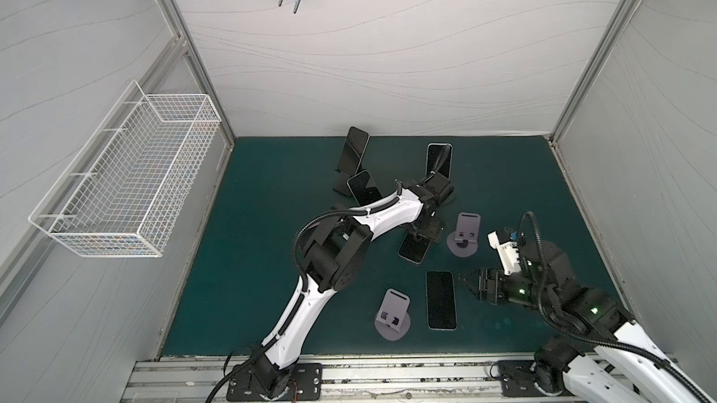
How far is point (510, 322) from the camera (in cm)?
84.0
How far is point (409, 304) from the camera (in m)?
0.780
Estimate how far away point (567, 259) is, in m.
0.574
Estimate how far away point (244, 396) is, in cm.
73.0
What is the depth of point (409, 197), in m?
0.718
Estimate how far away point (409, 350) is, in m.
0.800
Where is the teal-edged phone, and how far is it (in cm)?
(439, 318), 82.7 cm
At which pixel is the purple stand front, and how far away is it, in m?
(393, 321), 0.783 m
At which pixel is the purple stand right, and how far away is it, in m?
(463, 242), 0.918 m
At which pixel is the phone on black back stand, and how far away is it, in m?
(352, 146), 1.387 m
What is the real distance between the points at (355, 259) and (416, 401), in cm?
40.5
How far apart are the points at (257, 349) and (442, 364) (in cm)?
41.3
